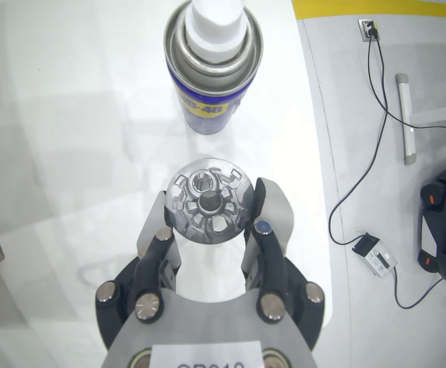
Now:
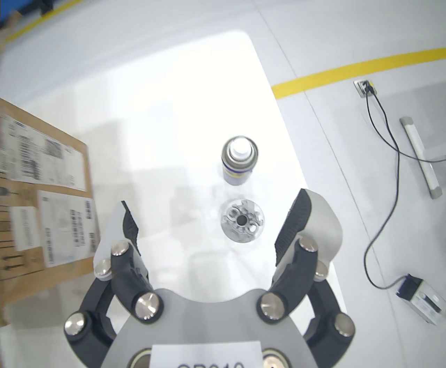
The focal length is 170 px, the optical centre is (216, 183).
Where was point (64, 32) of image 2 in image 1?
out of view
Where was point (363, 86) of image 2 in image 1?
[367, 28]
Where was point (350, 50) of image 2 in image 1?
out of view
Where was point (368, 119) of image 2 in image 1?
[366, 68]
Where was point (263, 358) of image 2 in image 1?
on the gripper
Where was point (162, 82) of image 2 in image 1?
out of view
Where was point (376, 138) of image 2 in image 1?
[369, 93]
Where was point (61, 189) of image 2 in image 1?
out of view
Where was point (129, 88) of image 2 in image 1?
out of view
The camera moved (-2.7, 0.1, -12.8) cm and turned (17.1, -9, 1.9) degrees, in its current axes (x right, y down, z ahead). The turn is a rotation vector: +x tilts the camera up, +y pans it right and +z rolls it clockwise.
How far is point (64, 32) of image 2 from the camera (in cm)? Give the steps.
In image 1: out of view, so can't triangulate
Depth ≈ 124.2 cm
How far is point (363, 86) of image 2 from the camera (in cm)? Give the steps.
In image 1: (367, 28)
Lens distortion: too large to triangulate
Depth ≈ 91.3 cm
